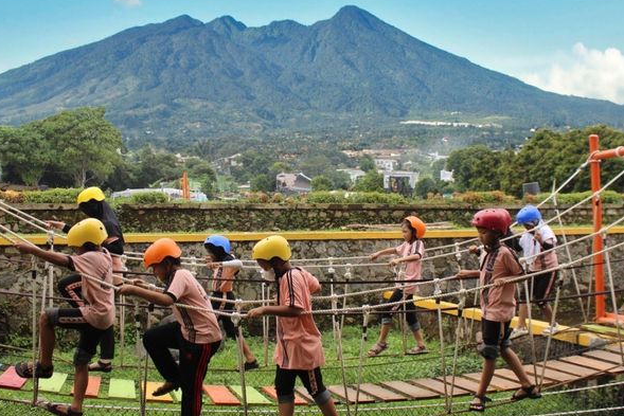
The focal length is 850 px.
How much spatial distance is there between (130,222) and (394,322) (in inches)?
187

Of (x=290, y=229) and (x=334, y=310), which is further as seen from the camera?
(x=290, y=229)

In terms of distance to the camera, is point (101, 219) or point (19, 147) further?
point (19, 147)

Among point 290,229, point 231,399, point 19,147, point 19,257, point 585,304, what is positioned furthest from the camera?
point 19,147

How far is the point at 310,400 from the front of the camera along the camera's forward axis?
5.71 meters

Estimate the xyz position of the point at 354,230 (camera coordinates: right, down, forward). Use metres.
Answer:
(0.65, 0.34, 13.08)

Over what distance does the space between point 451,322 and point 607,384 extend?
12.0ft

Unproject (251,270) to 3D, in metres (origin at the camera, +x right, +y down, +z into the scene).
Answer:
(-0.74, 0.77, 10.41)

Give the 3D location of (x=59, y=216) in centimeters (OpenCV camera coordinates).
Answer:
(-370, 12, 1239)

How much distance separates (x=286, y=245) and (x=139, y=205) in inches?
323

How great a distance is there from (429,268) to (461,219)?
351 centimetres

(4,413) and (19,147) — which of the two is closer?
(4,413)

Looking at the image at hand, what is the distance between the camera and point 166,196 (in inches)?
565

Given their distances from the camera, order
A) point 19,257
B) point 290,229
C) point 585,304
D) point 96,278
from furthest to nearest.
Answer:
point 290,229
point 585,304
point 19,257
point 96,278

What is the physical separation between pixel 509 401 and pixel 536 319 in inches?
155

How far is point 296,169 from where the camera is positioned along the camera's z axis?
7909 cm

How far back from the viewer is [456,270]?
38.6 feet

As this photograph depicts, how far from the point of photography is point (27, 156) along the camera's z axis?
31.7m

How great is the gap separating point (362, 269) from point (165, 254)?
6.63 m

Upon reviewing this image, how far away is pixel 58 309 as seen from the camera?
5.01 metres

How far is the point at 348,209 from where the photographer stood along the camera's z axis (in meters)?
13.8

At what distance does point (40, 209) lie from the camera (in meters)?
12.3

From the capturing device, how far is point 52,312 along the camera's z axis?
16.3 ft
